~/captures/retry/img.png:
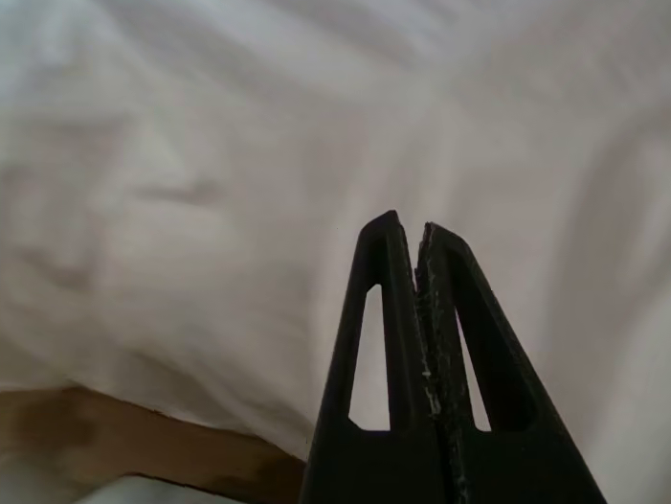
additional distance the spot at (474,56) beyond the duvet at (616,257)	9.6 centimetres
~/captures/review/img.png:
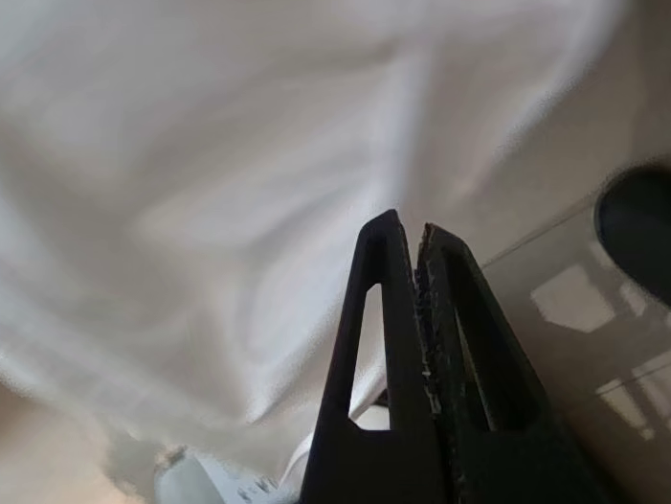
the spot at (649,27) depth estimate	61.4 centimetres
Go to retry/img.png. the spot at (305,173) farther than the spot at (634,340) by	16.4 centimetres
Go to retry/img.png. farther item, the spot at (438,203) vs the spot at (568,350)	the spot at (438,203)
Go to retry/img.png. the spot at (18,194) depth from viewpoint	52.3 centimetres
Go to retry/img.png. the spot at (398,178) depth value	38.4 centimetres
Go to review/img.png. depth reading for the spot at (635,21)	61.9 centimetres
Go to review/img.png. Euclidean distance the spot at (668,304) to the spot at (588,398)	15.5 centimetres
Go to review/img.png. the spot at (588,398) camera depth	72.6 centimetres
